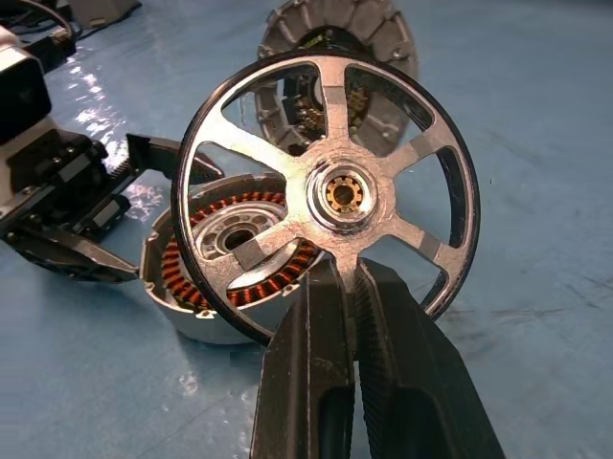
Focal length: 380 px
**Question:** What's the depth of the spot at pixel x=34, y=426 in this frame in cm? Digits only.
**Answer:** 17.0

**Question:** camera distance: the spot at pixel x=505, y=170 less than the spot at pixel x=385, y=332? (yes/no)
**Answer:** no

**Question:** Depth estimate for the spot at pixel x=378, y=271, please. (in cm) Digits only.
**Answer:** 8.5

